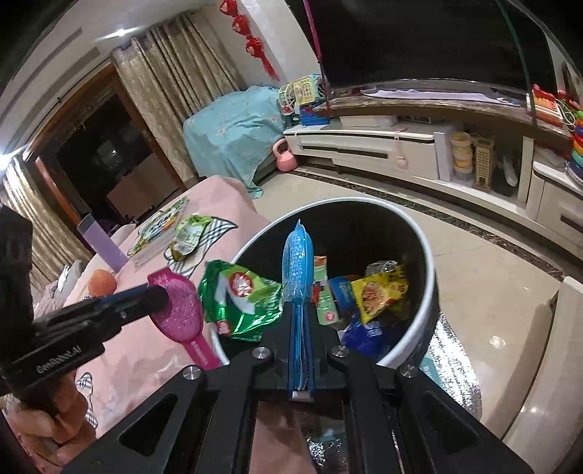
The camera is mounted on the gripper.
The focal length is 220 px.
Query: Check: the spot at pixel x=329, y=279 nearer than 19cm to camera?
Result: No
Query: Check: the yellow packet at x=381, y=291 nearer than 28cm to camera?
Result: Yes
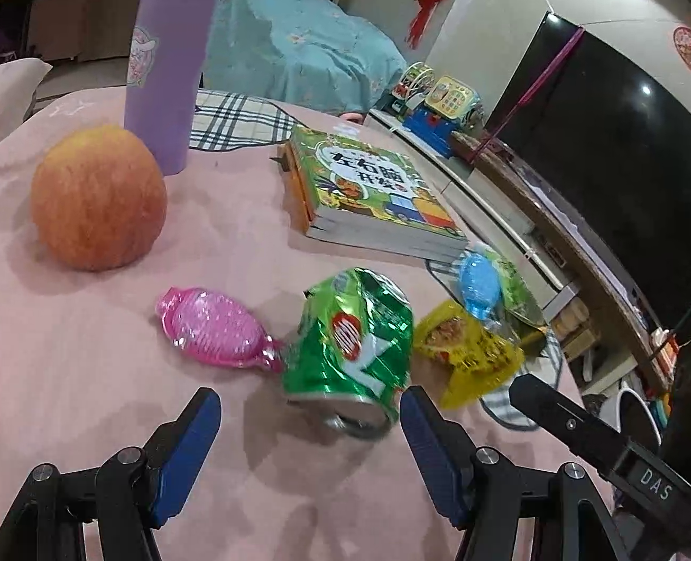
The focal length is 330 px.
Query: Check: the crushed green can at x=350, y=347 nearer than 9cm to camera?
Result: No
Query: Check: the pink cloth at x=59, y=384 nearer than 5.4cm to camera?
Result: No
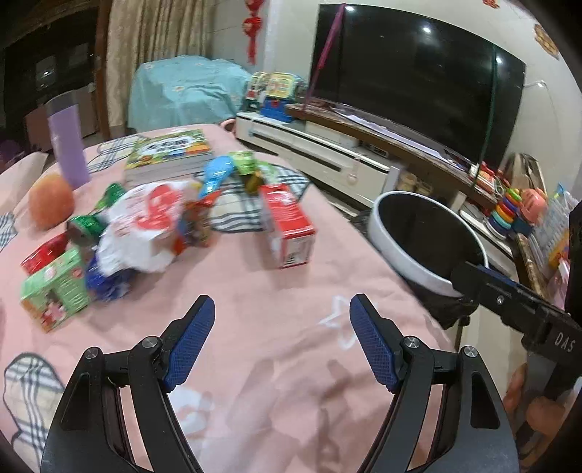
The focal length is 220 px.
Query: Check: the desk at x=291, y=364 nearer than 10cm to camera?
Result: No
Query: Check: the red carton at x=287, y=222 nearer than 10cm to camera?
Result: No
